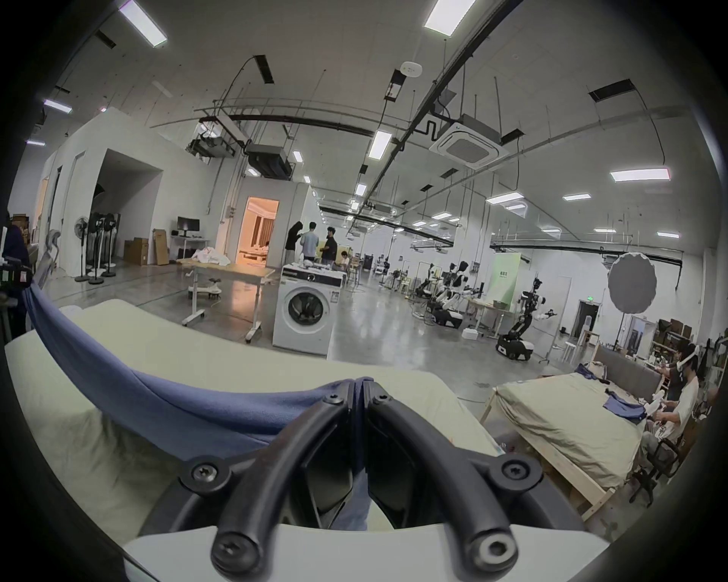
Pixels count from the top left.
The camera is separated from pixel (x=297, y=303) by 2.14 m.
From the camera's viewpoint, the closer of pixel (x=512, y=238) and pixel (x=484, y=371) is pixel (x=484, y=371).
Of pixel (x=504, y=330) and pixel (x=322, y=149), the more distant from the viewpoint is pixel (x=322, y=149).
Of pixel (x=470, y=155) and pixel (x=453, y=209), the one sitting further away is pixel (x=453, y=209).
Between pixel (x=453, y=209) and pixel (x=484, y=371), the distance is 7.03 m.
Pixel (x=512, y=238) and pixel (x=504, y=330) are 6.11 m apart.
